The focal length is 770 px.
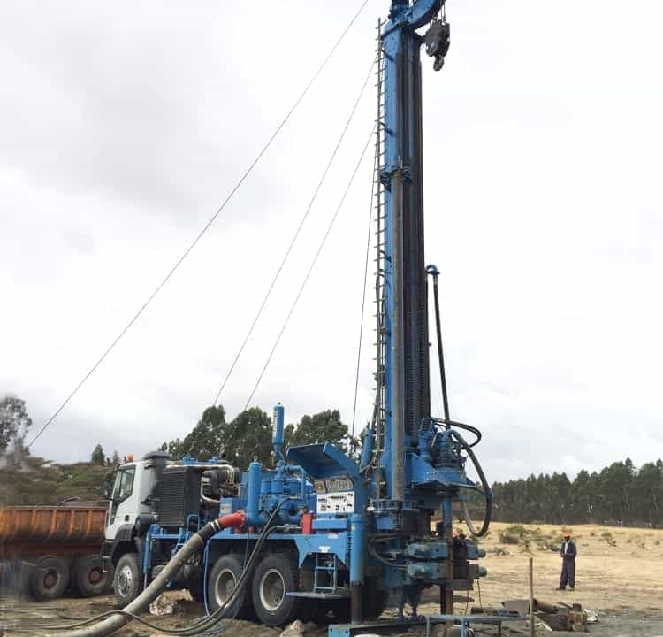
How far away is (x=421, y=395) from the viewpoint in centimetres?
1358

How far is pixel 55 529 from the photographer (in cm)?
1886

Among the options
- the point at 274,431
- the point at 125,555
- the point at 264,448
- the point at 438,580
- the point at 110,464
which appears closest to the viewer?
the point at 438,580

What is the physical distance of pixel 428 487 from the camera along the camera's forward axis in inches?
499

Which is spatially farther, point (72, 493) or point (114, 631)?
point (72, 493)

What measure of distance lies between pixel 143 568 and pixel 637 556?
109 feet

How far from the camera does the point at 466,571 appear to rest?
12.5 meters

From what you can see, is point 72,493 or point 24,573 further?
point 72,493

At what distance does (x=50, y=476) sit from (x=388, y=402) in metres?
5.90

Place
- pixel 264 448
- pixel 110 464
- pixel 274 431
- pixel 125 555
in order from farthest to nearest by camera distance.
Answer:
pixel 264 448 > pixel 110 464 > pixel 125 555 > pixel 274 431

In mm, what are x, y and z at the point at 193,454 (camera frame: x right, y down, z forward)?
(-7937, 7785, 44000)

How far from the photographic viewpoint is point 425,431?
42.8 feet

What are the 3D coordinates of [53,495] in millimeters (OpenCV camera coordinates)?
(-3585, 2274, 9891)

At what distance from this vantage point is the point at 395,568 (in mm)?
12242

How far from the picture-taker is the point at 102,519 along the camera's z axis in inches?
787

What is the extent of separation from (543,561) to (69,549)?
983 inches

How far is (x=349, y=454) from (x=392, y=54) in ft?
25.6

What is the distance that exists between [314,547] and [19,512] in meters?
5.00

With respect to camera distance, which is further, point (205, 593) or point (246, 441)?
point (246, 441)

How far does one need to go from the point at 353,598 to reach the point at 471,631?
73.4 inches

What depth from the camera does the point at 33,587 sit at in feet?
60.5

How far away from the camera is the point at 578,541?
52500 millimetres

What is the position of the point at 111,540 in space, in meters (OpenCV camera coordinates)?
(-5.20, 5.24, 18.14)
